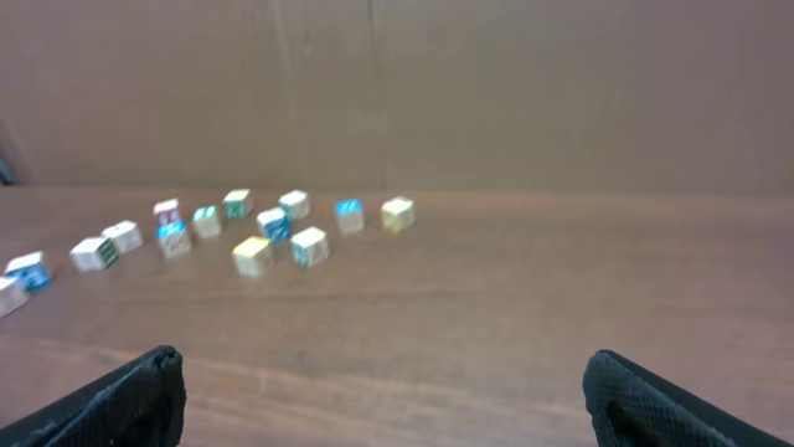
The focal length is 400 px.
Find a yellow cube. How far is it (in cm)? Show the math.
Position in the image: (252, 253)
Edges: (252, 236), (252, 277)
Apparent size = 277 - 236 = 41 px
Actual size: about 4.7 cm
Distance = focal length * actual size / apparent size = 400 * 4.7 / 41 = 45.9 cm
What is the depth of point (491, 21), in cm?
51.9
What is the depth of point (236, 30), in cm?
59.6
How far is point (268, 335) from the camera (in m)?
0.369
